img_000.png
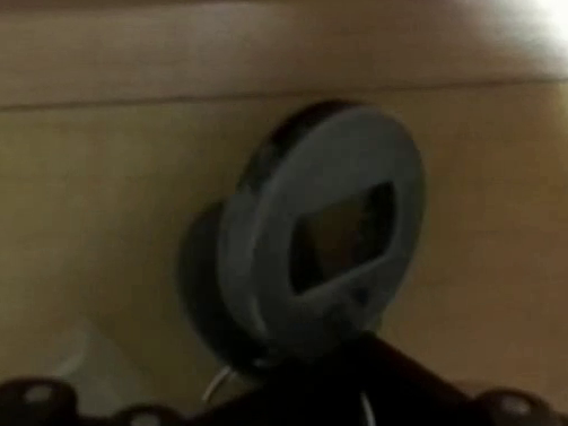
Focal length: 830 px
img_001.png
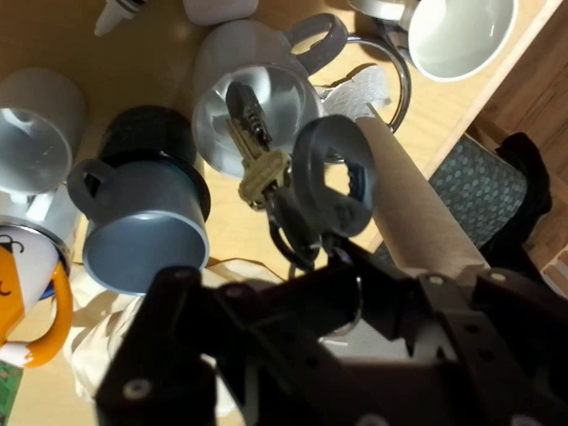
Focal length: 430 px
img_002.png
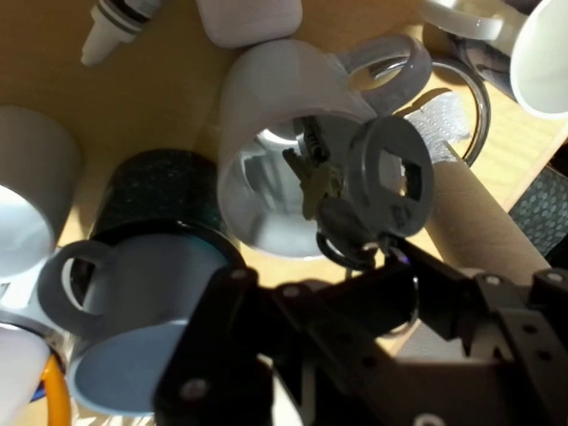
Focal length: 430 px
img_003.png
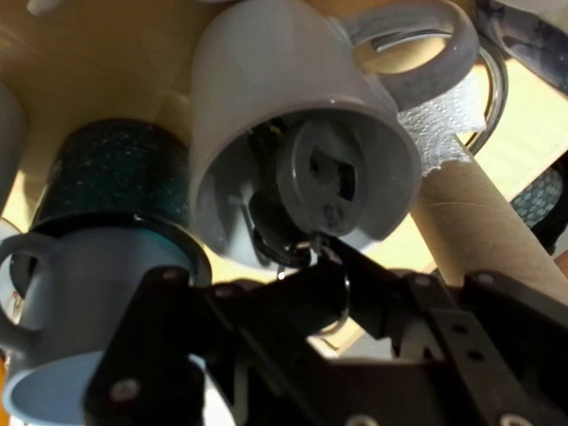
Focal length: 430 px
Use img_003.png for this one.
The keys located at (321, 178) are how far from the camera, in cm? 17.0 cm.
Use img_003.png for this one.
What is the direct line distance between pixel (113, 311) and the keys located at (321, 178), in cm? 9.9 cm.
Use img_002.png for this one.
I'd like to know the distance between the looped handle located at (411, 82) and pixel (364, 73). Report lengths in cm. 10.1 cm.
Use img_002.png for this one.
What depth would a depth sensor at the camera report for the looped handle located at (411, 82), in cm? 19.9 cm.
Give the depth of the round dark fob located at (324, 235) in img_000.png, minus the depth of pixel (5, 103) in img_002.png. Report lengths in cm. -12.3 cm.
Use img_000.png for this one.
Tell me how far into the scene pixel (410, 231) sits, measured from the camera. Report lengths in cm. 16.2 cm.
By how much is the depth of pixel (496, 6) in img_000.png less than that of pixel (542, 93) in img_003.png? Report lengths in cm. 15.0 cm.
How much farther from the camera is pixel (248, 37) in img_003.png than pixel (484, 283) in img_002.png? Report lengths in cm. 7.2 cm.
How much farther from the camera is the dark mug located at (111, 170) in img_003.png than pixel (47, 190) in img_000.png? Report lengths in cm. 6.4 cm.
